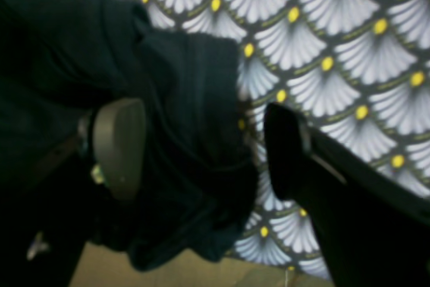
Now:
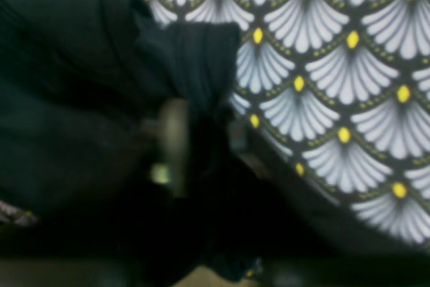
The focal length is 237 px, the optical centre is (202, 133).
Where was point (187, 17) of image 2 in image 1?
[185, 25]
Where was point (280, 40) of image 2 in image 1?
[268, 57]
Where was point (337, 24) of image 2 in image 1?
[316, 49]
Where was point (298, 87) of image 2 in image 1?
[279, 100]
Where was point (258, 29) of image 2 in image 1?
[249, 45]
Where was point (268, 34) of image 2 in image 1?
[258, 50]
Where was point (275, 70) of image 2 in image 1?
[262, 84]
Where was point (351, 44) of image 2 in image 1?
[326, 67]
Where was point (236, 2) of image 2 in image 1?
[231, 17]
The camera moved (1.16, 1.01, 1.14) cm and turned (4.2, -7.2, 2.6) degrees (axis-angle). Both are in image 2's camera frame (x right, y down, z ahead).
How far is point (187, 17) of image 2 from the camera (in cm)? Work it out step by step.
Match in image 1: (185, 25)
Lens distortion: small
Without the rotation = (185, 25) rotated by (-4.2, 7.2, -2.6) degrees = (211, 46)
Disparity in y = 46 − 17 = 29 px
Pixels from centre = 46 − 133 = -87 px
Depth = (focal length × move down − pixels from centre × move ahead) / disparity = (237 × 1.01 − (-87) × 1.14) / 29 = (239.37 − (-99.18)) / 29 = 338.55 / 29 = 11.7 cm
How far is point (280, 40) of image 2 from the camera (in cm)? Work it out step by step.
Match in image 1: (268, 57)
Lens distortion: small
Without the rotation = (268, 57) rotated by (-4.2, 7.2, -2.6) degrees = (296, 69)
Disparity in y = 69 − 40 = 29 px
Pixels from centre = 69 − 133 = -64 px
Depth = (focal length × move down − pixels from centre × move ahead) / disparity = (237 × 1.01 − (-64) × 1.14) / 29 = (239.37 − (-72.96)) / 29 = 312.33 / 29 = 10.8 cm
